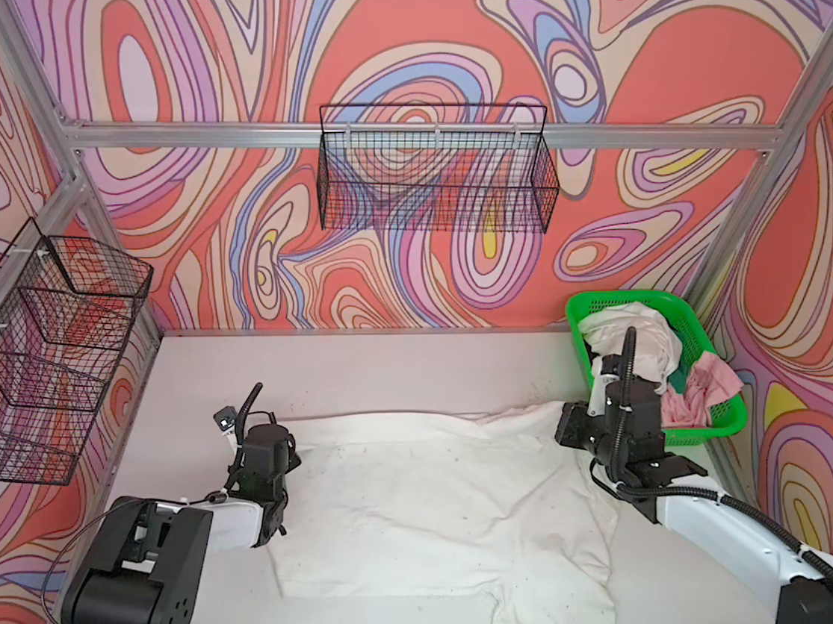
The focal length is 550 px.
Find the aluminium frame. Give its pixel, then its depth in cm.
(772, 139), 93.7 cm
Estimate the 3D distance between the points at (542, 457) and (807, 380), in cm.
44.0
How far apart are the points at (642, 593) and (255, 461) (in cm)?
62.4
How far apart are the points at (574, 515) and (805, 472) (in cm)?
37.2
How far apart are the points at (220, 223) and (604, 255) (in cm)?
78.5
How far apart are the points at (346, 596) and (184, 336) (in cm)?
73.6
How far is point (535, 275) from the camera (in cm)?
118.0
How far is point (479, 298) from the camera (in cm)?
123.7
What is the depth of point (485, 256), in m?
1.149
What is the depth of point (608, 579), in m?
0.852
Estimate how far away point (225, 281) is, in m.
1.175
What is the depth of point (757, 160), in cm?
97.9
